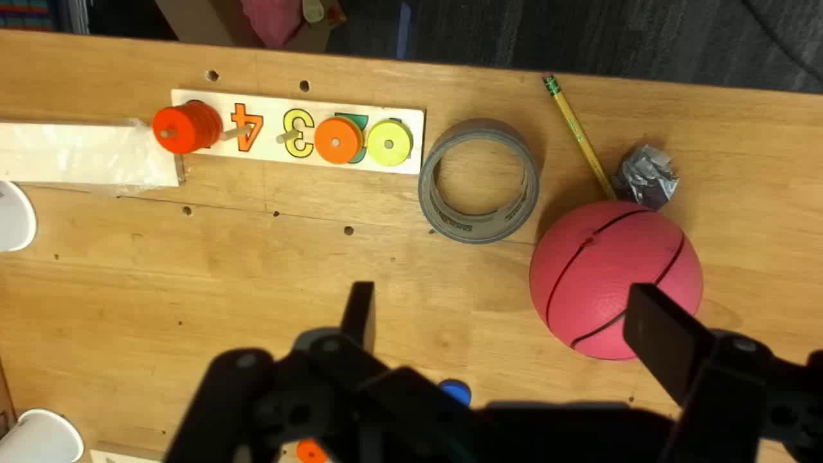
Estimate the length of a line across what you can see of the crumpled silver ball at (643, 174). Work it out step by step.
Actual size ~ 4.7 cm
Endpoints: (620, 164), (677, 189)
Size in pixels = sqrt((677 - 620)**2 + (189 - 164)**2) = 62 px
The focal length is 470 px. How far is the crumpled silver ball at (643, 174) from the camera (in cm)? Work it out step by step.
Distance = focal length * actual size / size in pixels = 470 * 4.7 / 62 = 35.6 cm
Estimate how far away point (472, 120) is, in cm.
37.7
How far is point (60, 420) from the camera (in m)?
0.58
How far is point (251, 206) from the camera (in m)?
0.44
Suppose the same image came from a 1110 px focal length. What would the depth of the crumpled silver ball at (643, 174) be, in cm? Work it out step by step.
Distance = focal length * actual size / size in pixels = 1110 * 4.7 / 62 = 84.1 cm
